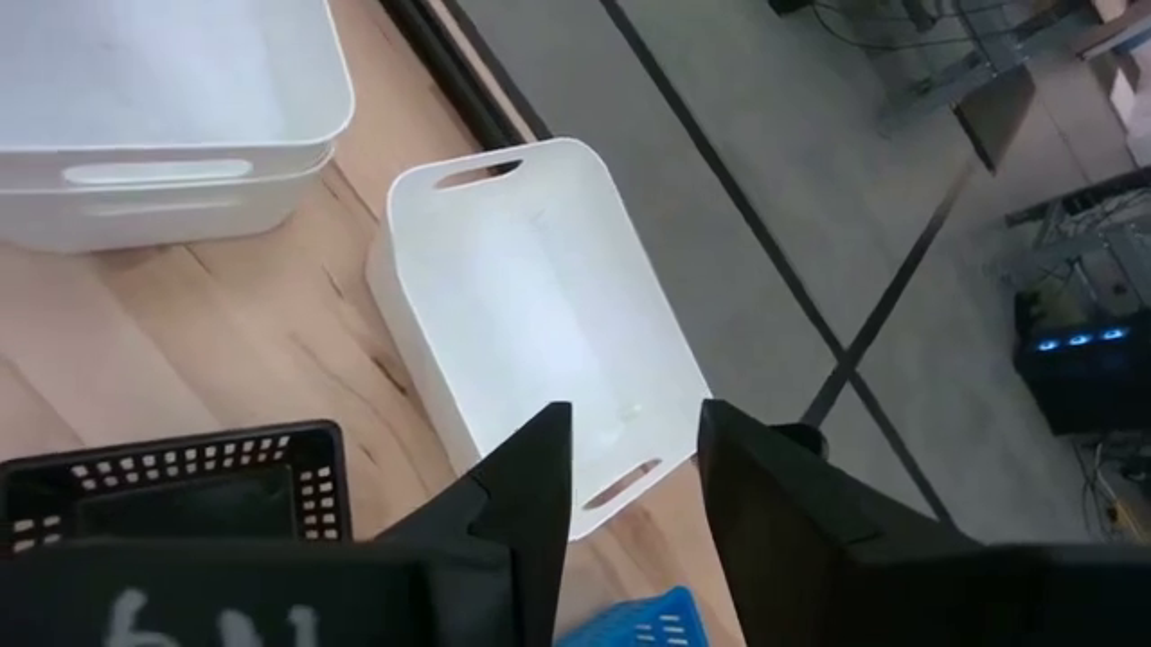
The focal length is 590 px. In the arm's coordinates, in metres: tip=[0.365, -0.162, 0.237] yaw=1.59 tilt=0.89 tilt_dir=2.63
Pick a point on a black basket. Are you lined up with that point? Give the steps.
Black basket: pixel (249, 484)
Going straight down, the gripper lands at: (355, 508)
Offset right in the image ≈ -0.052 m
Offset up in the image ≈ 0.009 m
Image right, in the arm's axes = (cos(yaw), sin(yaw)) = (cos(1.59), sin(1.59)) = (-0.019, 1.000)
Image up, in the arm's axes = (-sin(yaw), cos(yaw)) = (-1.000, -0.019)
Move = offset right · image right + offset up · image up = -0.052 · (-0.019, 1.000) + 0.009 · (-1.000, -0.019) = (-0.008, -0.052) m
Goal = tip + move = (0.365, -0.162) + (-0.008, -0.052) = (0.357, -0.214) m
Distance to move = √((-0.008)² + (-0.052)²) = 0.053 m
Lined up (within 0.02 m)? 0.053 ≥ 0.02, so no
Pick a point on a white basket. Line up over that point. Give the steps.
White basket: pixel (526, 308)
Going straight down, the gripper lands at: (355, 508)
Offset right in the image ≈ 0.091 m
Offset up in the image ≈ 0.133 m
Image right, in the arm's axes = (cos(yaw), sin(yaw)) = (cos(1.59), sin(1.59)) = (-0.019, 1.000)
Image up, in the arm's axes = (-sin(yaw), cos(yaw)) = (-1.000, -0.019)
Move = offset right · image right + offset up · image up = 0.091 · (-0.019, 1.000) + 0.133 · (-1.000, -0.019) = (-0.135, 0.088) m
Goal = tip + move = (0.365, -0.162) + (-0.135, 0.088) = (0.230, -0.074) m
Distance to move = √((-0.135)² + 0.088²) = 0.161 m
Lined up already (within 0.02 m)? 0.161 ≥ 0.02, so no
